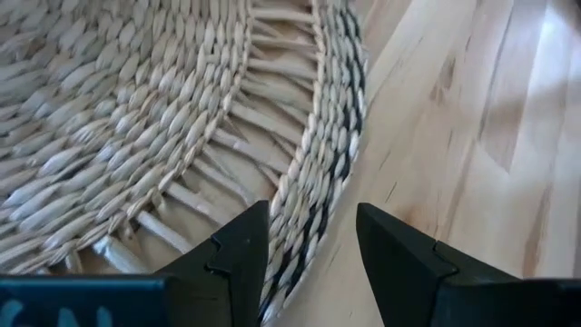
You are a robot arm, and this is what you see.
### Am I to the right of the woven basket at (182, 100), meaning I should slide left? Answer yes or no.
yes

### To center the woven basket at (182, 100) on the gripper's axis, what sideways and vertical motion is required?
left by 2.1 in, up by 1.6 in

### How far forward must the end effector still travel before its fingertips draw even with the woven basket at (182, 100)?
around 0.8 in

